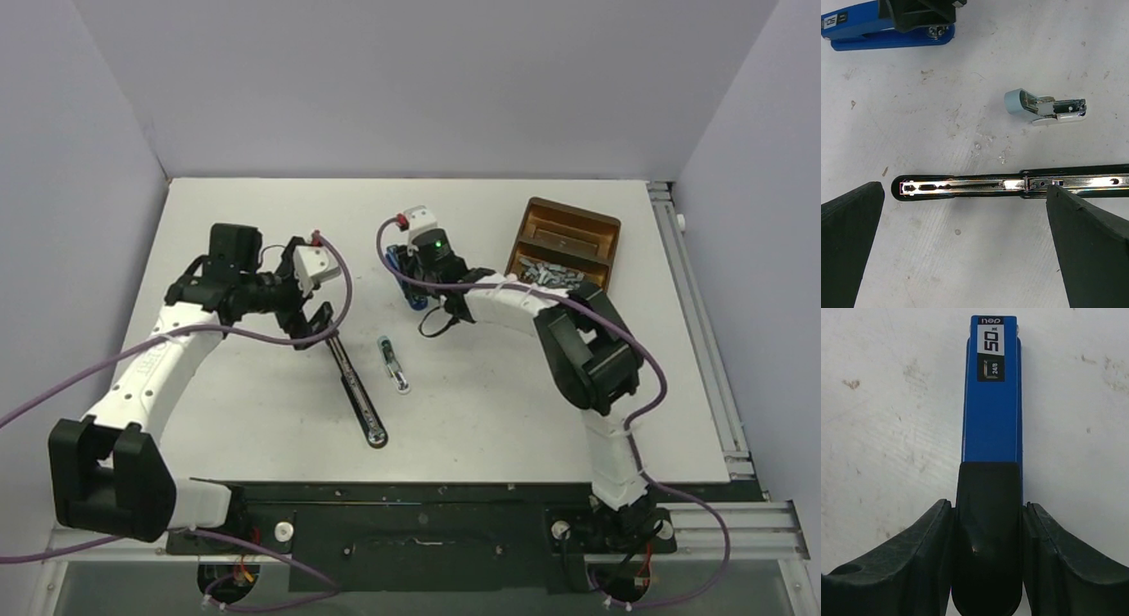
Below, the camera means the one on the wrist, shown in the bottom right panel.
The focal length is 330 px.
- Taking 27 centimeters as the threshold, is the blue stapler at (992, 398) beyond it from the camera? Write 1 for yes and 0 for no.
- 0
- From this vantage point, how far off is the point at (1115, 575)?
- Maybe 6.5 centimeters.
- How far back from the lens is the point at (1118, 575)?
- Close to 6.6 centimeters.
